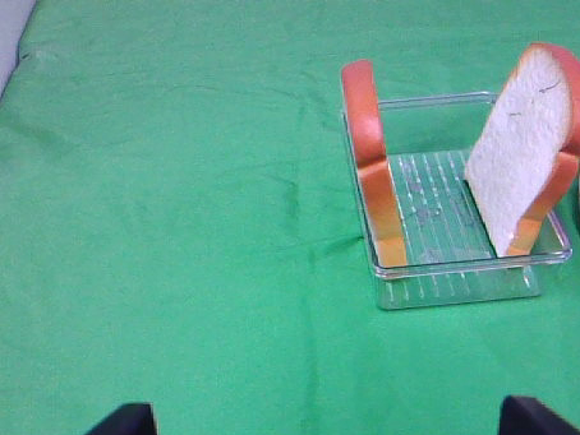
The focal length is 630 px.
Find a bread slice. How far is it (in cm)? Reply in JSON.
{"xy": [521, 169], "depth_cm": 43.6}
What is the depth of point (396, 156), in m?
0.558
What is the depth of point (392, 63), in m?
0.661
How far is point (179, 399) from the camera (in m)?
0.403
